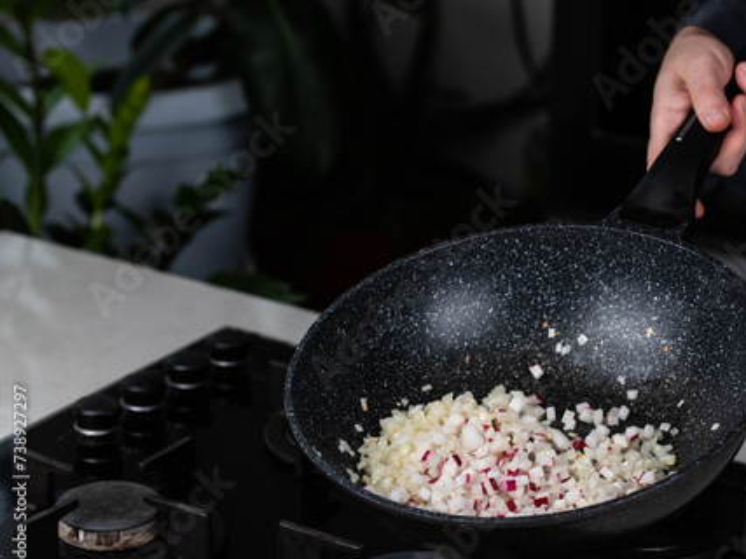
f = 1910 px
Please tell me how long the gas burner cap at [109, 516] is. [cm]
5.8 centimetres
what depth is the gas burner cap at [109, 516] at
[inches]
44.8 inches
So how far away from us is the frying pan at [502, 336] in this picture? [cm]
126.1 centimetres
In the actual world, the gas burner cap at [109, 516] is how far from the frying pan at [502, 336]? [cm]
28.7 centimetres
